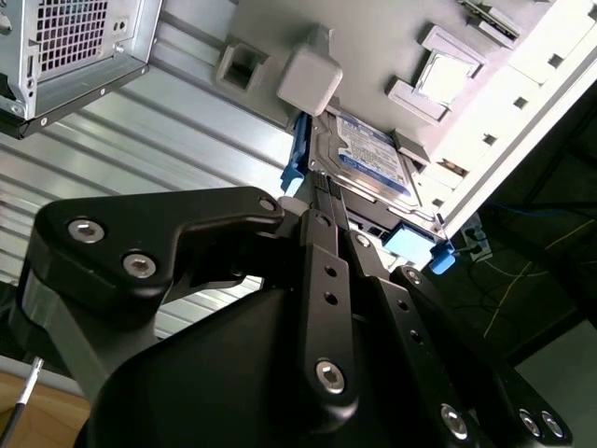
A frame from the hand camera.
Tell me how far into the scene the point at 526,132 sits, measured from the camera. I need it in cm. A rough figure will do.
35cm
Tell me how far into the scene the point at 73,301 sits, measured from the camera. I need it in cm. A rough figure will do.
7cm
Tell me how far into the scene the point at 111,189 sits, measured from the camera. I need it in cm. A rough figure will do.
41cm
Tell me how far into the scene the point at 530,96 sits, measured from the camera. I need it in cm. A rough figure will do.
33cm
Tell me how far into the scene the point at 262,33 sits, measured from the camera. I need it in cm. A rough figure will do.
31cm
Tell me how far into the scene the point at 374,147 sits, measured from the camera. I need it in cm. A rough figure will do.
30cm
